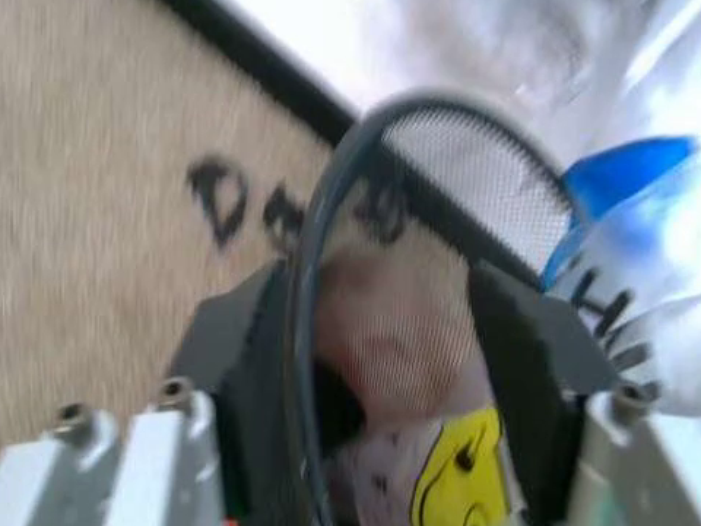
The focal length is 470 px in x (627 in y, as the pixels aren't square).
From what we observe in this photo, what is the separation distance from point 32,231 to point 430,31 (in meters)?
0.324

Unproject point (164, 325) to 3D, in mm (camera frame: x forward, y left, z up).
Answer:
(396, 156, -39)

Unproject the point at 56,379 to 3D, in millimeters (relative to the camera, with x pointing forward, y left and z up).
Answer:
(340, 215, -64)

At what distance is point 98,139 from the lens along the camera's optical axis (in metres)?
0.414

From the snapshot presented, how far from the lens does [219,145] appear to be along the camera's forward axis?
18.85 inches

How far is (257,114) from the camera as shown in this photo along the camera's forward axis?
517 millimetres

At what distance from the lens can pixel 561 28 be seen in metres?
0.386

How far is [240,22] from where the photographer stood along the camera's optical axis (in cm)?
48.3

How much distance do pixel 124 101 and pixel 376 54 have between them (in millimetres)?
240

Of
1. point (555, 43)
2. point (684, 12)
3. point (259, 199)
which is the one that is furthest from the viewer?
point (259, 199)

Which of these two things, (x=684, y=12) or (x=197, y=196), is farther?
(x=197, y=196)

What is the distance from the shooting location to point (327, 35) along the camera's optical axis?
0.474m

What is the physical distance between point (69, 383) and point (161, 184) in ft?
0.504

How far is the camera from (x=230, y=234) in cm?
45.6

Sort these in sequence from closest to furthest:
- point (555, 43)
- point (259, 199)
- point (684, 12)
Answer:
point (684, 12), point (555, 43), point (259, 199)

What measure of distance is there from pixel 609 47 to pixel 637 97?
0.126 feet

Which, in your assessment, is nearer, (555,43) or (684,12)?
(684,12)

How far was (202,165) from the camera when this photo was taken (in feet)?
1.514

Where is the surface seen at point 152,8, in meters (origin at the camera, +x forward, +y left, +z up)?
(0.484, 0.199, 0.192)

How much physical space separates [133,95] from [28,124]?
0.299 ft

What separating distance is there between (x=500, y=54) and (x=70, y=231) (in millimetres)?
364

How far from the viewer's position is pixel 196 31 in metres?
0.496
